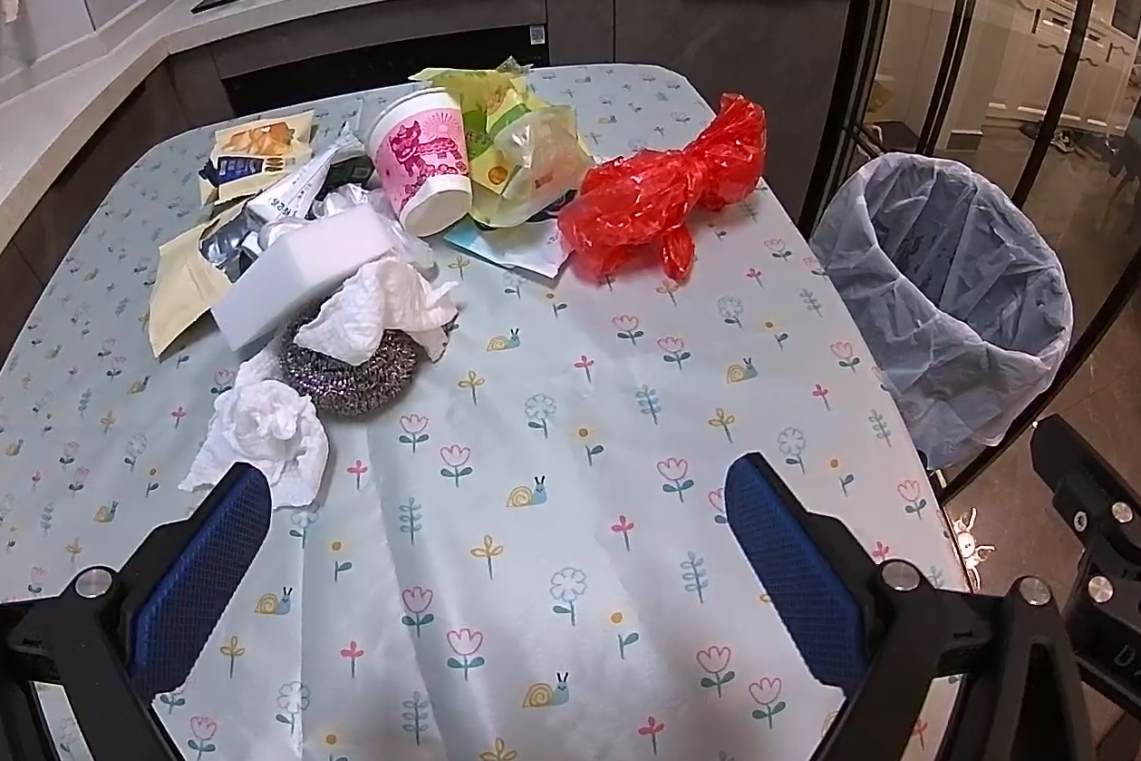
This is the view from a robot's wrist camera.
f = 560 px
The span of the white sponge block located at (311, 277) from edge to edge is 3.7 centimetres.
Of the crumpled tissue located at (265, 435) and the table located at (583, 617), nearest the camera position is the table.
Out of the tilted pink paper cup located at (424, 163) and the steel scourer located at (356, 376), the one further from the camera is the tilted pink paper cup.
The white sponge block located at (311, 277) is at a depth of 26.3 centimetres.
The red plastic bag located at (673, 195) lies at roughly 32.9 centimetres from the camera.
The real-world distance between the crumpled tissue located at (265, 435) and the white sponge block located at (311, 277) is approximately 8.6 centimetres.
